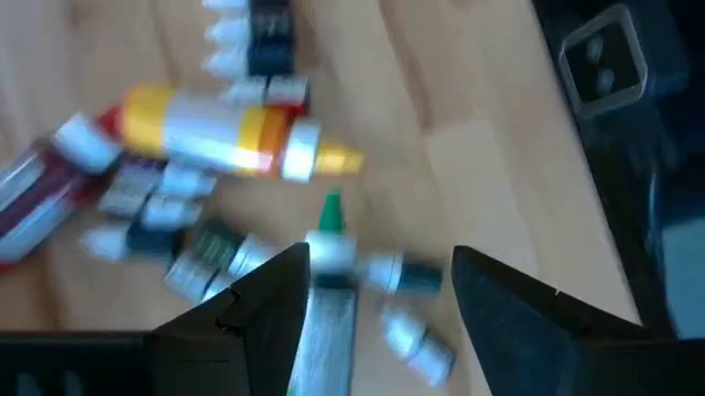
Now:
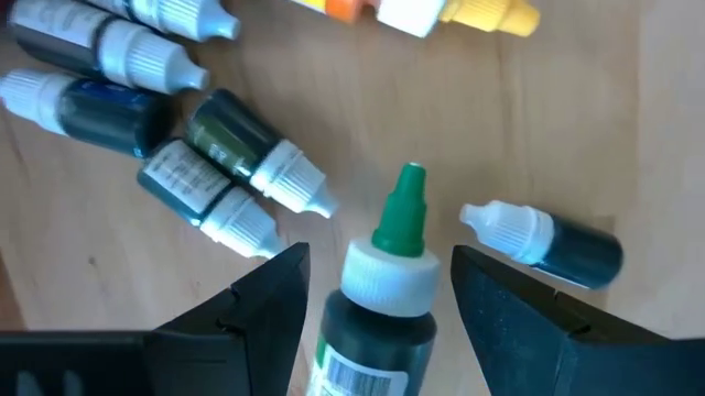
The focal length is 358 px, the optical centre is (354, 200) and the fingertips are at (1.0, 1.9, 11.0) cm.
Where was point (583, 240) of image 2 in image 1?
[420, 267]
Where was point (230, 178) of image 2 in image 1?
[217, 267]
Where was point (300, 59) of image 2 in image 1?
[248, 198]
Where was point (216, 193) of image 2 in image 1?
[209, 277]
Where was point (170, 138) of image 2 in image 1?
[179, 253]
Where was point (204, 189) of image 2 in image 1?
[202, 277]
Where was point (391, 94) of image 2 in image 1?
[299, 208]
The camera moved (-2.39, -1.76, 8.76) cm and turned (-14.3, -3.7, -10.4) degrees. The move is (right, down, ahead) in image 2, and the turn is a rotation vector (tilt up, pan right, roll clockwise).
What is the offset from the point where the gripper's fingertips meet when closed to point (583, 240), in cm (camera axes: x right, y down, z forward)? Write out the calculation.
Same point in image 1: (420, 267)
Lens distortion: small
With the camera's turn undone = (420, 267) rotated by (14.3, 3.7, 10.4) degrees = (438, 190)
Parallax in x = 438 − 583 = -145 px
Pixels from centre = 438 − 354 = 84 px
Depth = (focal length × move right − pixels from centre × move ahead) ÷ parallax = (358 × (-2.39) − 84 × 8.76) ÷ (-145) = (-855.62 − 735.84) ÷ (-145) = -1591.46 ÷ (-145) = 11.0 cm
Right of the camera = (x − centre x) × depth ÷ focal length = (583 − 354) × 11.0 ÷ 358 = 7.0 cm
Down from the camera = (y − centre y) × depth ÷ focal length = (240 − 200) × 11.0 ÷ 358 = 1.2 cm
From the fingertips = (right, down, depth) − fingertips = (7.0, 1.2, 11.0) − (1.0, 1.9, 11.0) = (6.0, -0.7, 0.0) cm
Would closing now pinch that exact spot? no
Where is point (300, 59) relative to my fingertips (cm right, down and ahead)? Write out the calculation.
Same point in image 1: (248, 198)
Lens distortion: small
With the camera's turn undone = (248, 198) rotated by (14.3, 3.7, 10.4) degrees = (279, 90)
Parallax in y = 90 − 59 = 31 px
Pixels from centre = 90 − 200 = -110 px
Depth = (focal length × move down − pixels from centre × move ahead) ÷ parallax = (358 × (-1.76) − (-110) × 8.76) ÷ 31 = (-630.08 − (-963.6)) ÷ 31 = 333.52 ÷ 31 = 10.8 cm
Right of the camera = (x − centre x) × depth ÷ focal length = (300 − 354) × 10.8 ÷ 358 = -1.6 cm
Down from the camera = (y − centre y) × depth ÷ focal length = (59 − 200) × 10.8 ÷ 358 = -4.3 cm
From the fingertips = (right, down, depth) − fingertips = (-1.6, -4.3, 10.8) − (1.0, 1.9, 11.0) = (-2.6, -6.2, -0.2) cm
Would closing now pinch that exact spot? no
